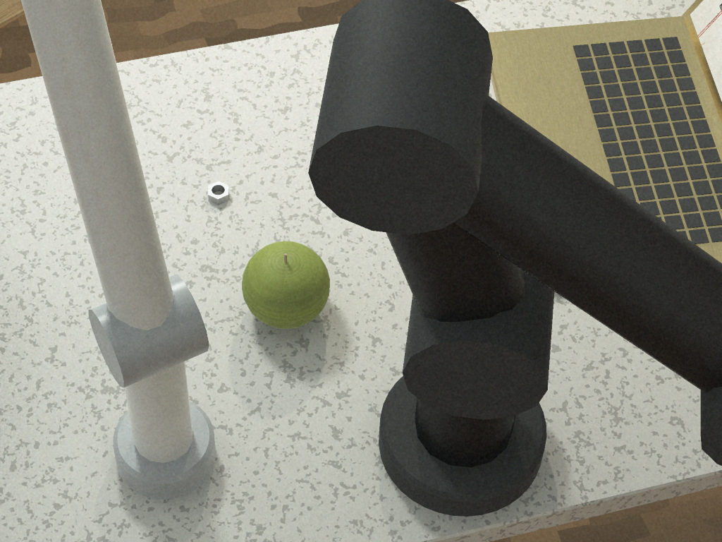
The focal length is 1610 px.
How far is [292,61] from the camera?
5.414 ft

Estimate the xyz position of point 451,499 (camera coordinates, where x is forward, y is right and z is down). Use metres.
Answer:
(1.328, 0.075, 0.188)

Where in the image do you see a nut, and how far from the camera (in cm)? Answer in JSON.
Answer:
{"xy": [216, 188], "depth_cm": 154.4}

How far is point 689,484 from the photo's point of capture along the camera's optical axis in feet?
4.557

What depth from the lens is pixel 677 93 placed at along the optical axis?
1623 mm

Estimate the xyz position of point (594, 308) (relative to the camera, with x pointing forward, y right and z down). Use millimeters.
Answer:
(1107, 161, 25)

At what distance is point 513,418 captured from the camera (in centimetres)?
132.5

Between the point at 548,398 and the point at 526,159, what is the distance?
16.68 inches

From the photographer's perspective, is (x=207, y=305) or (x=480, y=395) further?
(x=207, y=305)

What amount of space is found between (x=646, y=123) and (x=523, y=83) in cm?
13.0

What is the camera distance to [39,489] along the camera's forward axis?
53.41 inches

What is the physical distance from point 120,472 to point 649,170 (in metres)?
0.591

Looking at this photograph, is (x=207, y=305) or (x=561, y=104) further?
(x=561, y=104)

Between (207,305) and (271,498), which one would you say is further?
(207,305)

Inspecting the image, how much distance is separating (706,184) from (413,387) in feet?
1.576

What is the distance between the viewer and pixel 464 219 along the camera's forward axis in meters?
1.064

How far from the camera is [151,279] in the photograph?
3.817 ft

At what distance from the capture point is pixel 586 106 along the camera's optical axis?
1610mm
